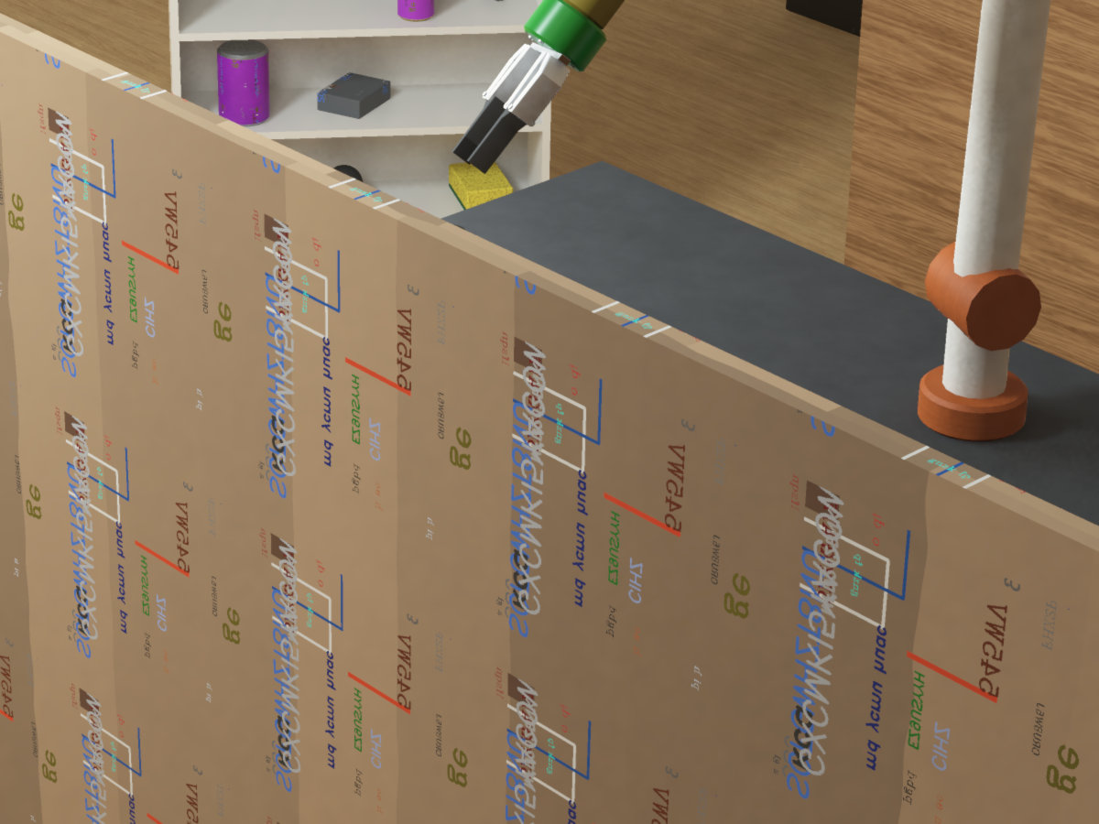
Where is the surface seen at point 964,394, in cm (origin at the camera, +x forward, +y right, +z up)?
(287.9, 37.1, 1.6)

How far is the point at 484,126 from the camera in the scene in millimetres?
2641

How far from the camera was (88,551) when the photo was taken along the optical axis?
2.258 m

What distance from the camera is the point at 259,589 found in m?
2.110

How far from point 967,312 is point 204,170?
0.995 metres

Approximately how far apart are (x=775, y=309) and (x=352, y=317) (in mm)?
1219

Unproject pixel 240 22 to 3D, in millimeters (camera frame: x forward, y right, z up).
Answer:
(4609, -442, 557)

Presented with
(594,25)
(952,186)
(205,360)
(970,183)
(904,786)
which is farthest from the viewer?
(952,186)

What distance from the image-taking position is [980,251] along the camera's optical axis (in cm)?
281.4

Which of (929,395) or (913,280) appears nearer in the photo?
(929,395)

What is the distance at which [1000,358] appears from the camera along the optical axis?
9.406ft

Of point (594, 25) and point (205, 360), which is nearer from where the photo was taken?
point (205, 360)

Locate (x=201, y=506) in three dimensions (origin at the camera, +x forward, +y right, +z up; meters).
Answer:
(2.132, -0.230, -0.063)

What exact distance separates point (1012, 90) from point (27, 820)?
102.5 cm

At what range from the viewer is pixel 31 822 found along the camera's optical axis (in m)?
2.446

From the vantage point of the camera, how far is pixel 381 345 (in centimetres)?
192.9

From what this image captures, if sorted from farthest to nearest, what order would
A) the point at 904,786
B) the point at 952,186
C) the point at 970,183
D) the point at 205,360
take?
the point at 952,186 > the point at 970,183 > the point at 205,360 > the point at 904,786

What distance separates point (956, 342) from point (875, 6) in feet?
6.310

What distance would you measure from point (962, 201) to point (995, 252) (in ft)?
0.172

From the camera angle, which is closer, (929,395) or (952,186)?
(929,395)

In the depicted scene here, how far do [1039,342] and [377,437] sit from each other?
9.312 feet

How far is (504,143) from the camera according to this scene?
2.587 m

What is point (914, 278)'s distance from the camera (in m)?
4.821
